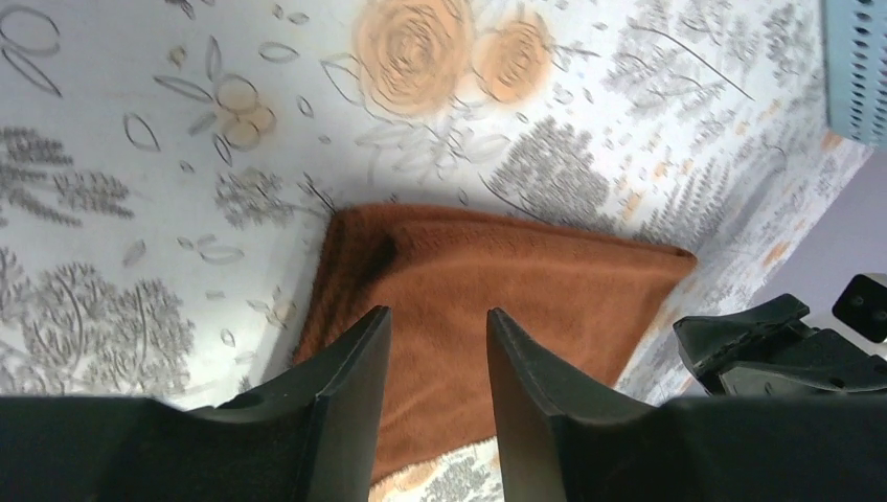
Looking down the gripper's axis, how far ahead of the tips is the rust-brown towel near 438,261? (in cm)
2.3
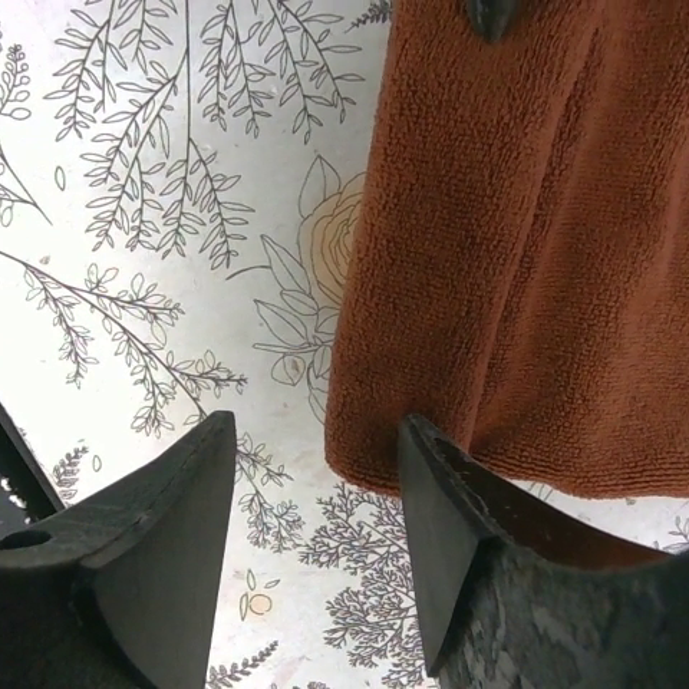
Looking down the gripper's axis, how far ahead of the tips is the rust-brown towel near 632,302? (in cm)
2.4
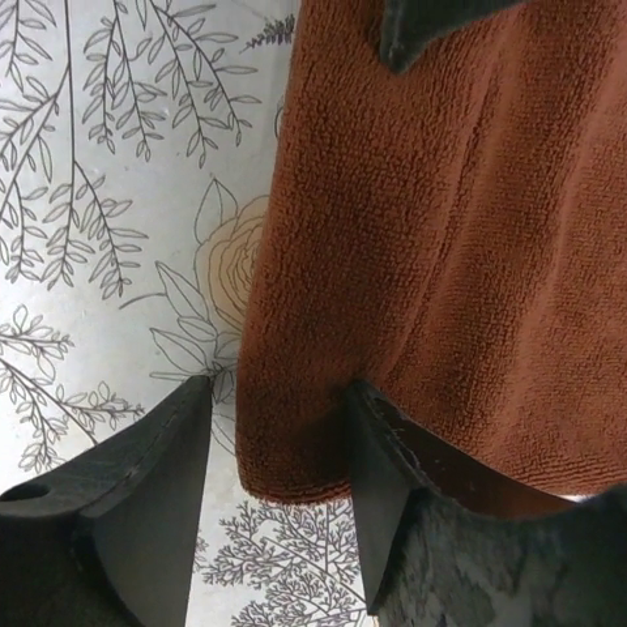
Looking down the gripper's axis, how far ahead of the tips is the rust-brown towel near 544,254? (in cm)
2.0
